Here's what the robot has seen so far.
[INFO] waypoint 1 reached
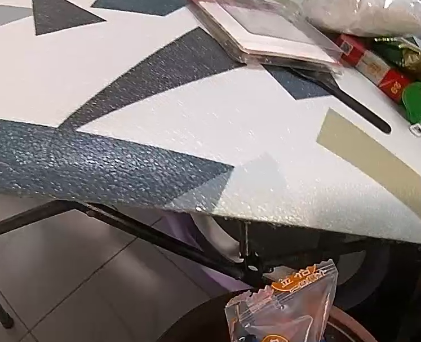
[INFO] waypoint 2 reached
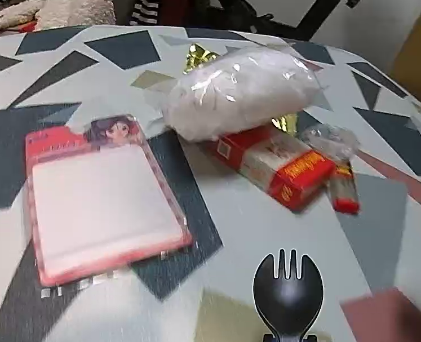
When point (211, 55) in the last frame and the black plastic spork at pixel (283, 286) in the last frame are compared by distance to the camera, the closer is the black plastic spork at pixel (283, 286) in the last frame.
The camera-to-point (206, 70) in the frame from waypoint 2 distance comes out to 243 mm.
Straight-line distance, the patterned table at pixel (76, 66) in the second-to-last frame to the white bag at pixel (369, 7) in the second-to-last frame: 239 mm.
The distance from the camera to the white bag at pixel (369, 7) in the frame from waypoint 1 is 263 mm.
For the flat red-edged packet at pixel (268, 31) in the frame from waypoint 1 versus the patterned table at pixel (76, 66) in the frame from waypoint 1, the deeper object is the flat red-edged packet.
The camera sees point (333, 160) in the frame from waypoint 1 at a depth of 187 mm.
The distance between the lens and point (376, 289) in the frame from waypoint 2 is 212 mm.
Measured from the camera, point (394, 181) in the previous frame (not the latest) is 194 mm away.
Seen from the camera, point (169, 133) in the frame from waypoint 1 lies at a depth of 166 mm.
